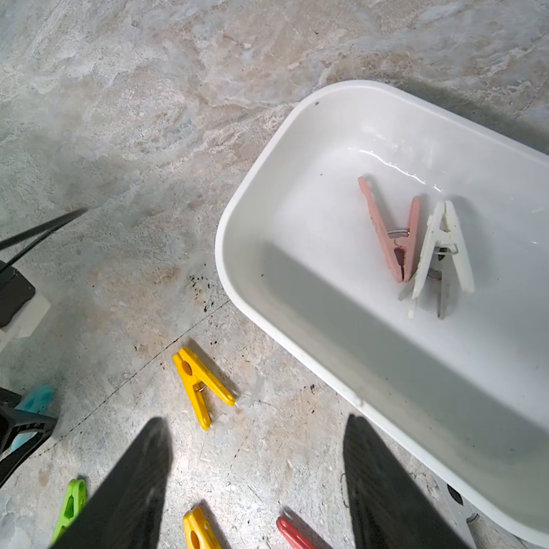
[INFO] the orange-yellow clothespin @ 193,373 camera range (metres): 0.260
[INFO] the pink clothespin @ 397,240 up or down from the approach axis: down
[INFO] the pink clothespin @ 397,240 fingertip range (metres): 0.193
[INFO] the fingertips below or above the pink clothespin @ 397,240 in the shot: below
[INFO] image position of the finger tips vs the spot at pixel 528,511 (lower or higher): higher
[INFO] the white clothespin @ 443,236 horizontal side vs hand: right
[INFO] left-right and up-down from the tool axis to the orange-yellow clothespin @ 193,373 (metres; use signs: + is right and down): [-0.042, 0.112]
